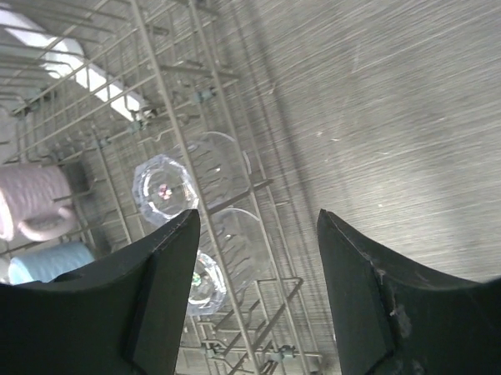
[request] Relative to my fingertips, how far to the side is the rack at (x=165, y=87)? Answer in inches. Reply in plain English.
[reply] To be in line with the rack at (x=165, y=87), the fingertips should slide 2.5 in to the left.
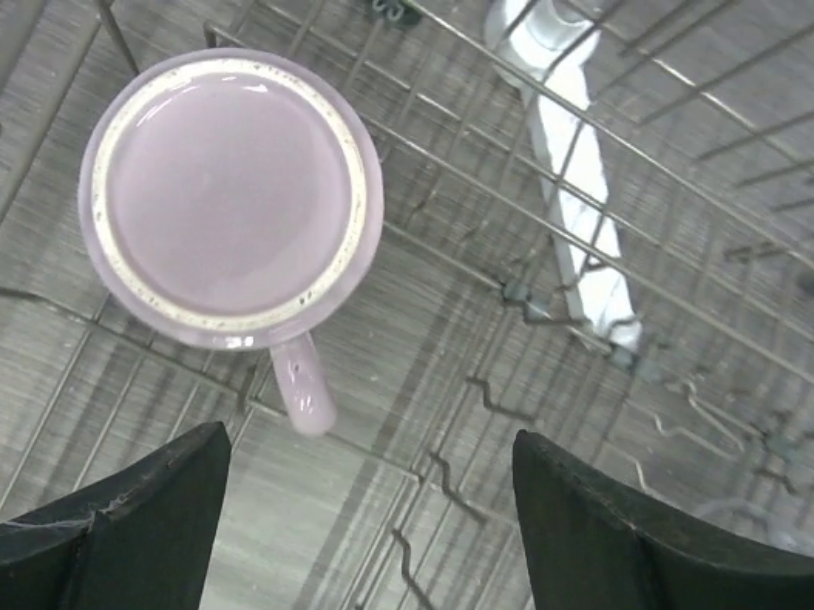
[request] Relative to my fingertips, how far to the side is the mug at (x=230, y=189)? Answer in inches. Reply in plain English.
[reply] To be in line with the mug at (x=230, y=189), the fingertips should slide 1.9 in to the left.
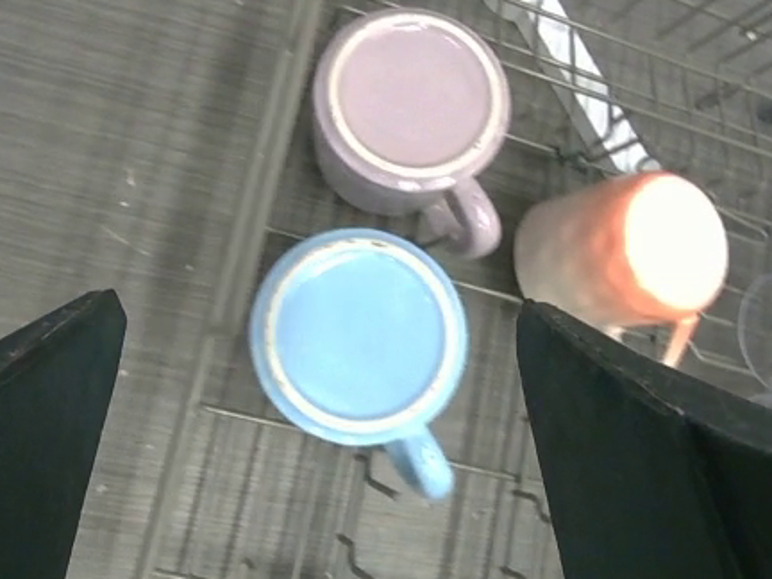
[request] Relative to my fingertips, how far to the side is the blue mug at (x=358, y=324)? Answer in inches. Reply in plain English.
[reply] To be in line with the blue mug at (x=358, y=324), the fingertips should slide 0.6 in to the right.
